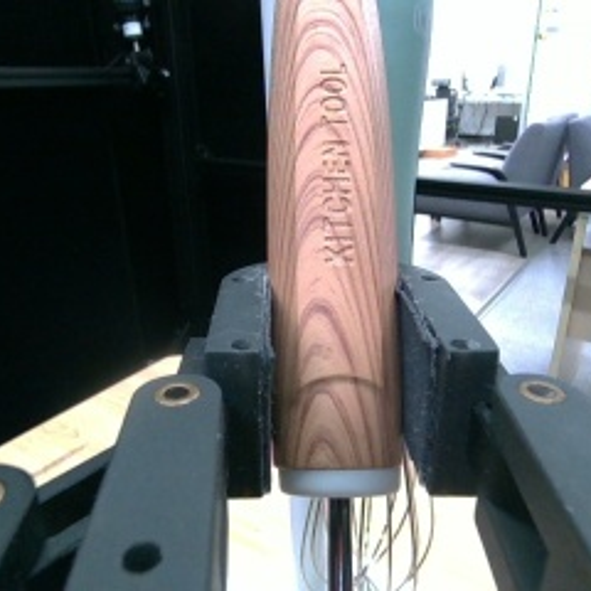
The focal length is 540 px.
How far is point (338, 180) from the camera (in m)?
0.10
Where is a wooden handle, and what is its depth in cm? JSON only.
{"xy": [331, 190], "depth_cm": 9.6}
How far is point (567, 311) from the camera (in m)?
1.48
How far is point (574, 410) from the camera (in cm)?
7.0
